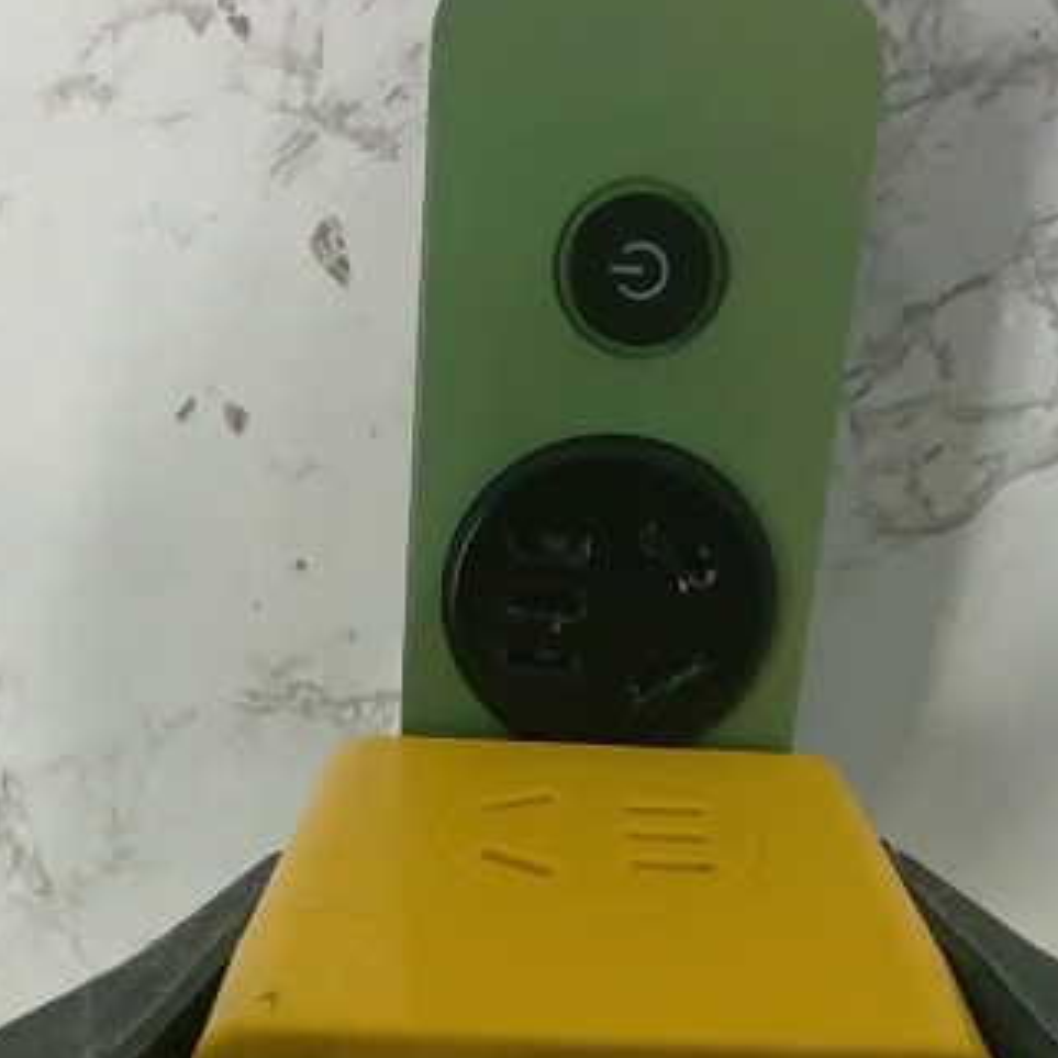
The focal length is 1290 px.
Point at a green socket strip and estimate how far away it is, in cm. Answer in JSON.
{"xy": [654, 110], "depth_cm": 12.8}
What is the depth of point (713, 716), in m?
0.145
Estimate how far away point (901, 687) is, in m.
0.175
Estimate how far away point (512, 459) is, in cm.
13.9
